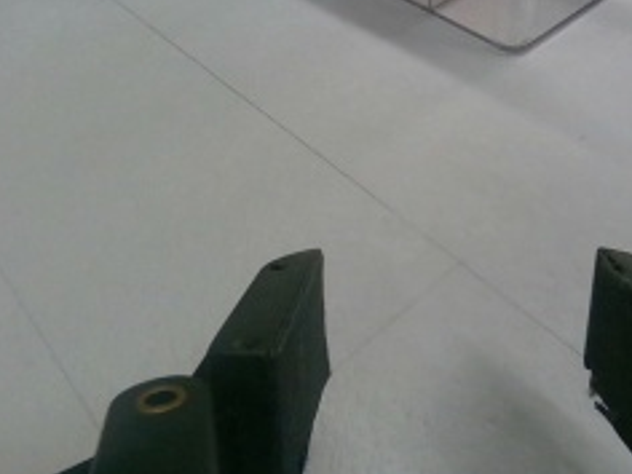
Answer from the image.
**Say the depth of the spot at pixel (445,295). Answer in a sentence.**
Measured from the camera, the spot at pixel (445,295) is 14.6 centimetres away.

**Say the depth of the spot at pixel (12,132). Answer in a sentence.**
Measured from the camera, the spot at pixel (12,132) is 22.3 centimetres away.

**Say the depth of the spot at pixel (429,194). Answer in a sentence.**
Measured from the camera, the spot at pixel (429,194) is 16.8 centimetres away.

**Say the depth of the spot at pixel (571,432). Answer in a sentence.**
Measured from the camera, the spot at pixel (571,432) is 11.8 centimetres away.

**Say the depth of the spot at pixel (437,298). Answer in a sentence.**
Measured from the camera, the spot at pixel (437,298) is 14.5 centimetres away.

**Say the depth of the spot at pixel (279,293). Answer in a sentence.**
Measured from the camera, the spot at pixel (279,293) is 8.7 centimetres away.

